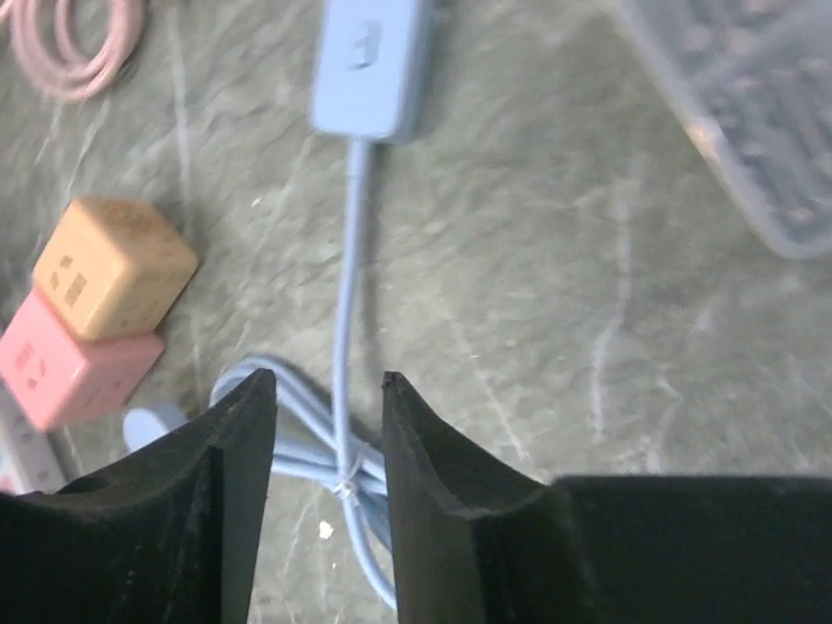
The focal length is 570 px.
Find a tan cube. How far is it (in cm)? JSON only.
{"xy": [117, 263], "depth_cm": 27.6}
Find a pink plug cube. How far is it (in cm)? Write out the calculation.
Location: (72, 380)
Edge pixels: (7, 329), (126, 399)
Size in pixels = sqrt((126 - 7)^2 + (399 - 329)^2) = 138 px
Real size: about 7.7 cm
Depth = focal length * real size / size in pixels = 570 * 7.7 / 138 = 31.8 cm
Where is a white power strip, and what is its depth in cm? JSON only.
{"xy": [7, 458], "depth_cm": 37.3}
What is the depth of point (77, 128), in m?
0.356
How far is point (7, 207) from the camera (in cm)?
39.2
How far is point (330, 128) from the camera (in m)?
0.254
